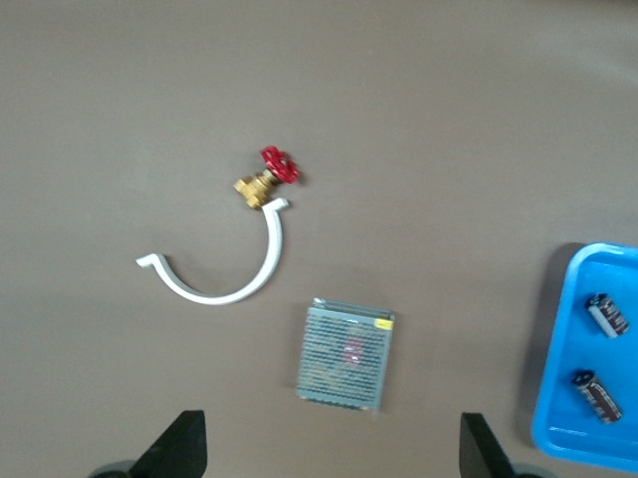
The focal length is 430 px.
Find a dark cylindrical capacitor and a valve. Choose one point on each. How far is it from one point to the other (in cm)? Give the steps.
Dark cylindrical capacitor: pixel (585, 379), depth: about 51.5 cm
Valve: pixel (281, 169), depth: about 49.3 cm
Offset in the image plane: about 43.6 cm
Depth offset = 51.5 - 49.3 = 2.2 cm
Distance = sqrt(offset in the image plane^2 + depth offset^2) = sqrt(43.6^2 + 2.2^2) = 43.7 cm
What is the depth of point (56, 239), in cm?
55.5
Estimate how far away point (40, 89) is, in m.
0.539
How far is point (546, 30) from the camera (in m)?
0.504
